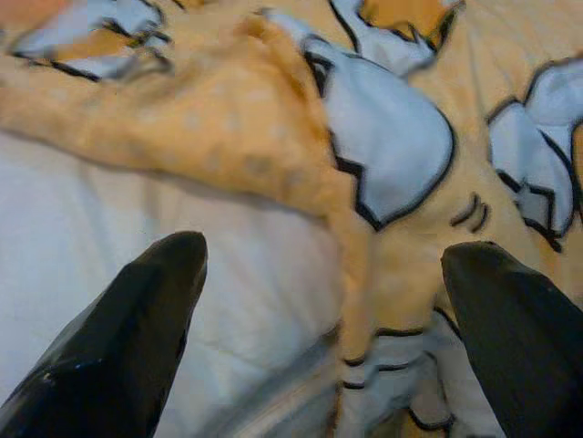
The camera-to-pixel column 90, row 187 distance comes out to 0.244 m.
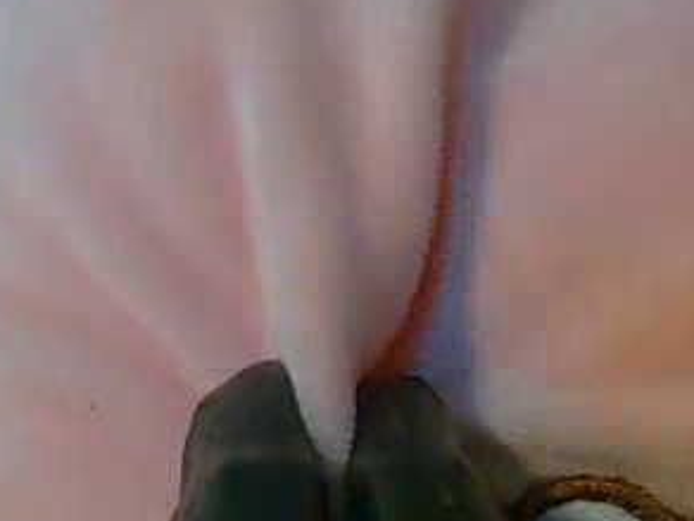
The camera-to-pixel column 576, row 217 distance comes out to 0.106 m.
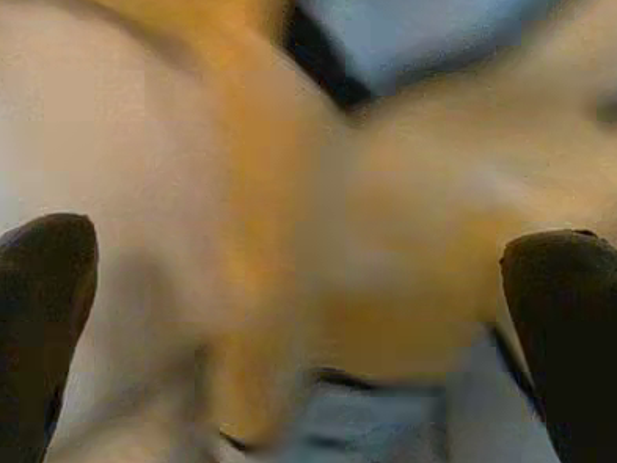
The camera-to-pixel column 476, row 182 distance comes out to 0.119 m.
